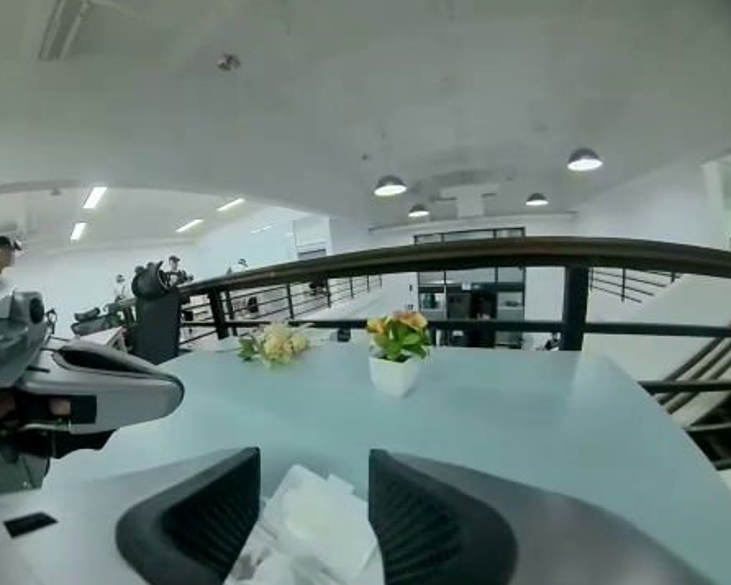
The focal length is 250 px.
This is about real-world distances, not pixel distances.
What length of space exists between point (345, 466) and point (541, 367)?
45.2 cm

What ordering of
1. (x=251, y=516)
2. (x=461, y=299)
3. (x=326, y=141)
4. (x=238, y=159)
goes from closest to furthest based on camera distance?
(x=251, y=516) < (x=238, y=159) < (x=326, y=141) < (x=461, y=299)

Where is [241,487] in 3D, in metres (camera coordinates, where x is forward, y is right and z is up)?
(0.063, -0.042, -0.068)

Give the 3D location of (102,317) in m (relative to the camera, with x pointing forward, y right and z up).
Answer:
(1.997, -3.175, -0.173)

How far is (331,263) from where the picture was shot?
801mm

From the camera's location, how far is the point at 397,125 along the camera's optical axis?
3.868m

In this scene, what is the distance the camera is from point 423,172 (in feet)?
18.217

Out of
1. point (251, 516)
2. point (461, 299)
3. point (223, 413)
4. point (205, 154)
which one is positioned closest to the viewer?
point (251, 516)

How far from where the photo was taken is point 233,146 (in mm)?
2656

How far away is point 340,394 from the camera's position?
41.3cm

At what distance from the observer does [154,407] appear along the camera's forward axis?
4.36 inches

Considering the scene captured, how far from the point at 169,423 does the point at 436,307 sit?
7.667m

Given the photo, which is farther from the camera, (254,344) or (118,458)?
(254,344)

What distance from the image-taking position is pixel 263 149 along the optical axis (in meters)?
3.069

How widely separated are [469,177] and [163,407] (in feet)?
21.455

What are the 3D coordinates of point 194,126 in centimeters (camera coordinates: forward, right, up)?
(213.8, -177.7, 193.4)

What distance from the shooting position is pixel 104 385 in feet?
0.275

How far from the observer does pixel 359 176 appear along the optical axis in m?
5.310

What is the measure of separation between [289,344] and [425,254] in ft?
1.457

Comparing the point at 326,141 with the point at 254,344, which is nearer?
the point at 254,344

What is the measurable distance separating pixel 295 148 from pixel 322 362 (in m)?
4.031

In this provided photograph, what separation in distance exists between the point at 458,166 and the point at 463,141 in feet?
2.897

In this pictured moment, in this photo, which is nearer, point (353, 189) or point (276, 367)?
point (276, 367)
